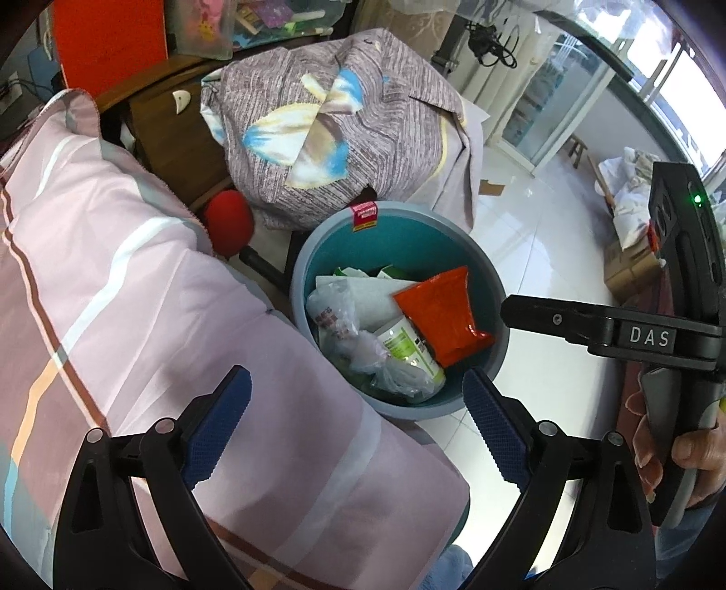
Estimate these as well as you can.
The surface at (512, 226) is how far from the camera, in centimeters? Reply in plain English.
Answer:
The surface at (512, 226) has a depth from the camera of 103.1 cm.
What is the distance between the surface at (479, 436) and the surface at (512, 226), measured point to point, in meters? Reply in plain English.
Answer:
The surface at (479, 436) and the surface at (512, 226) are 0.851 m apart.
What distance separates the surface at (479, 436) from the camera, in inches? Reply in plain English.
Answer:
In this image, the depth of the surface at (479, 436) is roughly 25.5 in.
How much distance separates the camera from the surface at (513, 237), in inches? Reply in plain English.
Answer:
Along the camera's viewing axis, the surface at (513, 237) is 39.5 in out.
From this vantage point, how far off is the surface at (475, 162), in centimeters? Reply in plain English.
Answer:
The range from the camera to the surface at (475, 162) is 45.1 cm.
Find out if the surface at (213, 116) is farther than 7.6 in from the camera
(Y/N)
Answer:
Y
